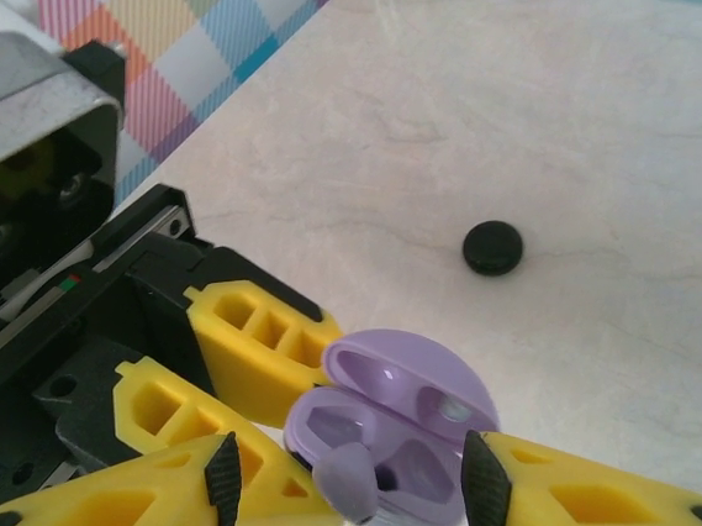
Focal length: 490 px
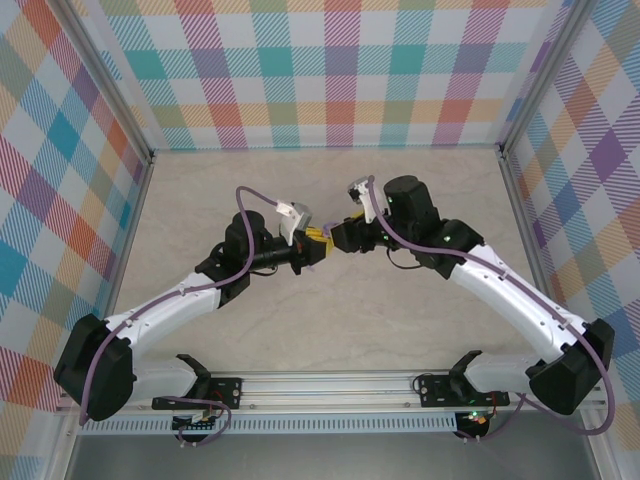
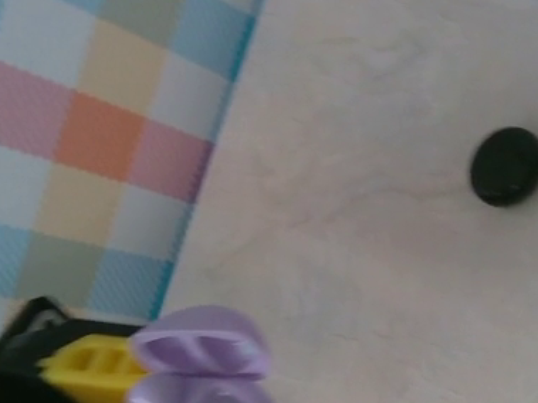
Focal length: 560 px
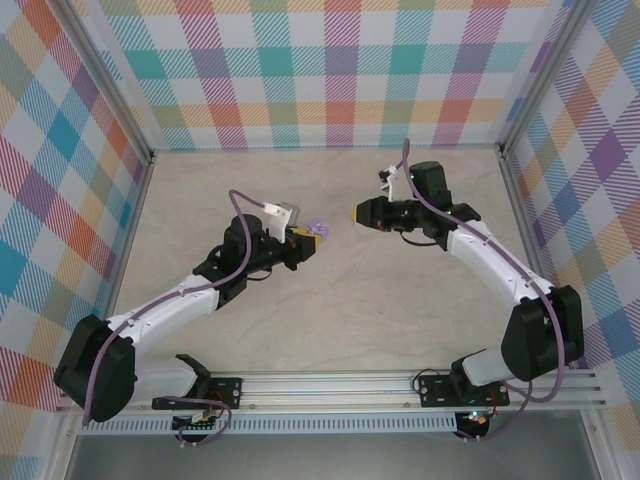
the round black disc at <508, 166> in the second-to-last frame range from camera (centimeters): 33.2
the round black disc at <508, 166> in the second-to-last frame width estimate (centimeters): 4.8
